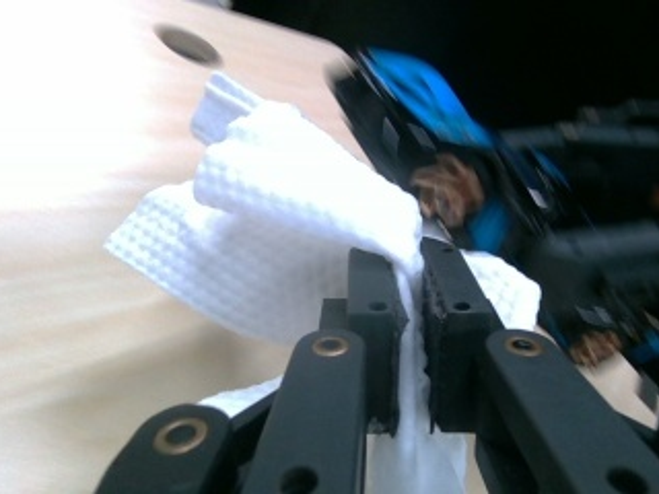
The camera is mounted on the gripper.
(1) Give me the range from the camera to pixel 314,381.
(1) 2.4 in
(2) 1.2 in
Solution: (1)
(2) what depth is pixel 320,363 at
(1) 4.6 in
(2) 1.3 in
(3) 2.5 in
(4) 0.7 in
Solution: (3)
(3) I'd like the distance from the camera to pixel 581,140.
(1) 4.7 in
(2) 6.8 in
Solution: (2)
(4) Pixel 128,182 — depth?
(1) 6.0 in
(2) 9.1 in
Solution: (2)
